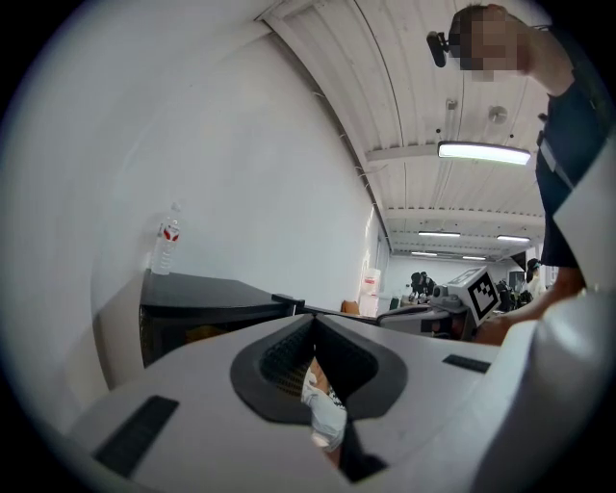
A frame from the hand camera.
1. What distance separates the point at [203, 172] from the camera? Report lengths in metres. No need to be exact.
0.47 m from the camera.
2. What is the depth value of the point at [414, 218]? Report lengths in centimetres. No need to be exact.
About 326 cm from the camera.
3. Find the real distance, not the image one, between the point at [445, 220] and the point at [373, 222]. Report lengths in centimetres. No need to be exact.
They're about 223 cm apart.
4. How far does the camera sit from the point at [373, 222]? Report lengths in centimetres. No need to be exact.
The camera is 305 cm from the point at [373, 222].
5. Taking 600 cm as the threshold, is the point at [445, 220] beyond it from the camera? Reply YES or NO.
NO
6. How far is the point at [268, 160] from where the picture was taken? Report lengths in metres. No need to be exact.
0.73 m.
